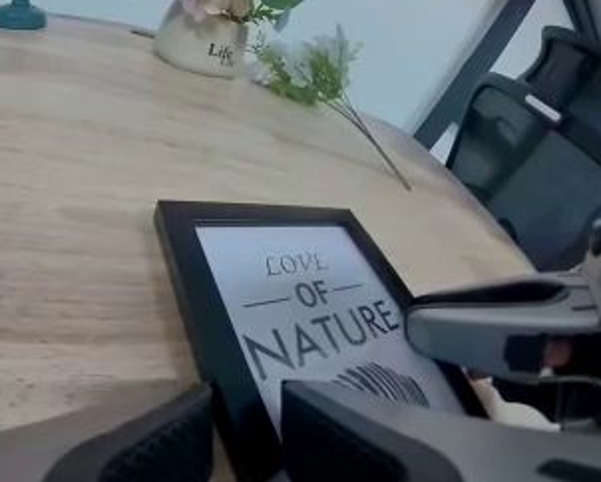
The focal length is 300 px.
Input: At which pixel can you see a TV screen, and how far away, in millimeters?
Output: I can't find the TV screen in this picture.
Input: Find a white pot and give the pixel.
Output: (194, 46)
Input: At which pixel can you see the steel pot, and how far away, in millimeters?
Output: I can't spot any steel pot.
